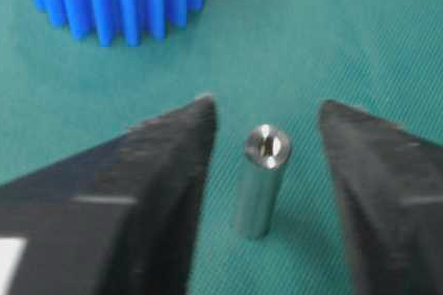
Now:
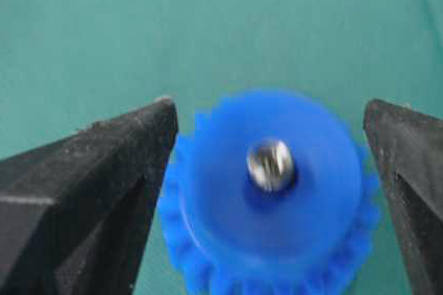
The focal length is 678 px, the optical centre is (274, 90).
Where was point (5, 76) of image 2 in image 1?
out of view
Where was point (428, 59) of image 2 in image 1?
out of view
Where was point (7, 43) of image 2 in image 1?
out of view
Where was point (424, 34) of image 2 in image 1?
out of view
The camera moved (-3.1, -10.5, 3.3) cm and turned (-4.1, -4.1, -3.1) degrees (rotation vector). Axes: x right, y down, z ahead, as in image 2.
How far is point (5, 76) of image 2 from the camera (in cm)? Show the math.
In image 1: out of view, so can't triangulate
Depth by eye ~ 23.6 cm
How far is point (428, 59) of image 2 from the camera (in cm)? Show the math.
In image 1: out of view, so can't triangulate
Depth by eye ~ 25.4 cm
